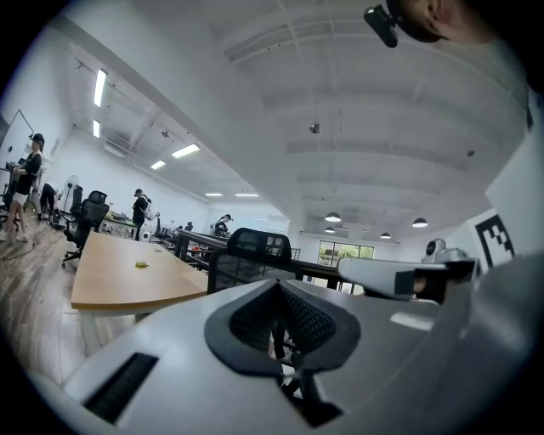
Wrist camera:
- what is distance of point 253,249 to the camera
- It's about 0.72 meters away.
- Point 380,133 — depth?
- The camera is 2.10 meters from point 380,133.
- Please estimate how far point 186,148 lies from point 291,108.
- Somewhere around 2.56 meters.
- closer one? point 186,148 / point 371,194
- That's point 186,148.
